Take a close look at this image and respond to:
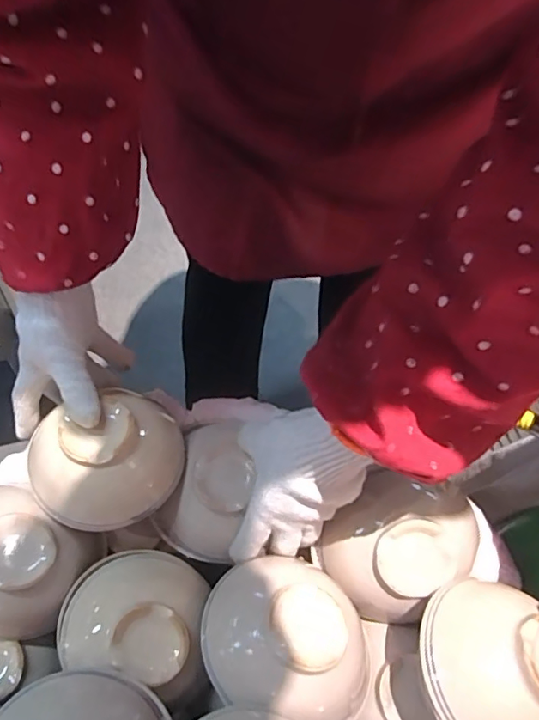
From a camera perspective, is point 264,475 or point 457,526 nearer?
point 264,475

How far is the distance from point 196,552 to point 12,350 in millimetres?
436

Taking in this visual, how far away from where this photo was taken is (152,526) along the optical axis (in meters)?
0.49

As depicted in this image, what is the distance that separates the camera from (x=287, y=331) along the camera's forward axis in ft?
4.16

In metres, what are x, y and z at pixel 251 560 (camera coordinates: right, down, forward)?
(-0.016, 0.177, 0.437)

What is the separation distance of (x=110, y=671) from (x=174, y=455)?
0.19 metres

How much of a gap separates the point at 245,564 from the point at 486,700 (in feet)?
0.65

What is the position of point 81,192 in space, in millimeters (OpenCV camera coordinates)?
(-128, -109, 359)

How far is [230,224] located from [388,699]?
479mm

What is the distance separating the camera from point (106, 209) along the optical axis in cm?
37.8

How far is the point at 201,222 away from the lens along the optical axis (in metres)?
0.60

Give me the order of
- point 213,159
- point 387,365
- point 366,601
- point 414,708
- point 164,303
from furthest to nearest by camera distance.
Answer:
1. point 164,303
2. point 213,159
3. point 366,601
4. point 414,708
5. point 387,365

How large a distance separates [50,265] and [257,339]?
457 mm

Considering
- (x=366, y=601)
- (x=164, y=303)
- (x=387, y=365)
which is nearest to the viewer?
(x=387, y=365)

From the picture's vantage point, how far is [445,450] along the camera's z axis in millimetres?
346

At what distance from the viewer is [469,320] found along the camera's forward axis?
295 millimetres

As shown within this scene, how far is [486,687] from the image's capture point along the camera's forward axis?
34.9 centimetres

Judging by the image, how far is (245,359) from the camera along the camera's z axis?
80.7cm

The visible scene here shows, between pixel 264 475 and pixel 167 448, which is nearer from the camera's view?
pixel 264 475

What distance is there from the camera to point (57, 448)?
423 mm

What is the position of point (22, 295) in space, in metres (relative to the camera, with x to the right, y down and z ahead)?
(-0.192, -0.049, 0.394)

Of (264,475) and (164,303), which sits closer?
(264,475)

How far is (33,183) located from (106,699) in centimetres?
37.7
